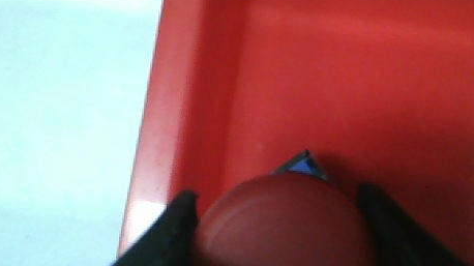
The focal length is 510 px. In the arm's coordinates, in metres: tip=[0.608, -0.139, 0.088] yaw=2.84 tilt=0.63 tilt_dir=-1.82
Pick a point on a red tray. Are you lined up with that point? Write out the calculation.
Red tray: at (434, 58)
Spot straight below the gripper: (282, 227)
Offset right in the image ~ 0.056 m
Offset up in the image ~ 0.058 m
Image right, in the arm's axes = (cos(yaw), sin(yaw)) = (cos(2.84), sin(2.84)) = (-0.955, 0.297)
Image up, in the arm's axes = (-sin(yaw), cos(yaw)) = (-0.297, -0.955)
Move = offset right * image right + offset up * image up = 0.056 * (-0.955, 0.297) + 0.058 * (-0.297, -0.955) = (-0.071, -0.039) m
Goal = tip + move = (0.608, -0.139) + (-0.071, -0.039) = (0.537, -0.178) m
Length of the move = sqrt((-0.071)**2 + (-0.039)**2) = 0.081 m
Lined up (within 0.02 m)? 0.081 >= 0.02, so no
